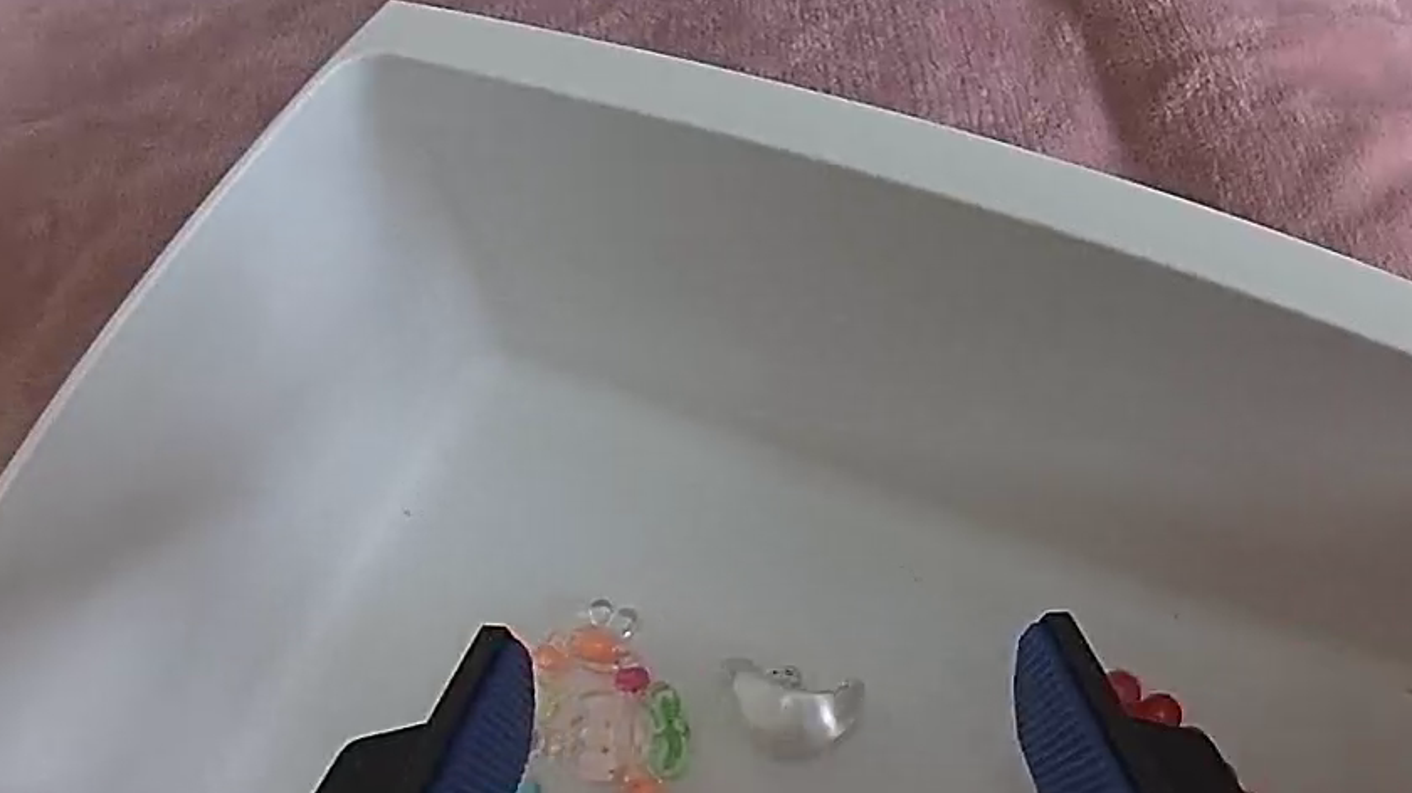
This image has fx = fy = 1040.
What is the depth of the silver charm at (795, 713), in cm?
21.3
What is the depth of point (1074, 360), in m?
0.17
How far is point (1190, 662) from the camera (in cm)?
20.8
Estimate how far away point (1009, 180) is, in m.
0.15
